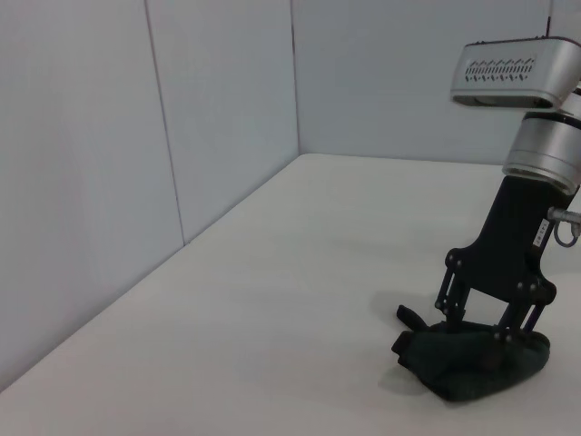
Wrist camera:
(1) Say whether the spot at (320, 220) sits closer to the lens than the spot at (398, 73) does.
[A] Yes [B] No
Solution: A
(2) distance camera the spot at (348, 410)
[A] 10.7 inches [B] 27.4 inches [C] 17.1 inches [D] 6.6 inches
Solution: C
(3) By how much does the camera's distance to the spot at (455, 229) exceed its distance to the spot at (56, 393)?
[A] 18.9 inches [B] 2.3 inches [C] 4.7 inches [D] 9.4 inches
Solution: D
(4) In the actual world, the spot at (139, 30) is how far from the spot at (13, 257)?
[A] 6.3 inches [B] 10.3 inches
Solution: B
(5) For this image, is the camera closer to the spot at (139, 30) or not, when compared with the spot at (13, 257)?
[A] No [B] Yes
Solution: A
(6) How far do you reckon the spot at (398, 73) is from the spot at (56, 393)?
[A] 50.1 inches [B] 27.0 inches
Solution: B
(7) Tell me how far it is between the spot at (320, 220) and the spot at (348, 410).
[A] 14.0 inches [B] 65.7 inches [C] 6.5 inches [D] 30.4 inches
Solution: A
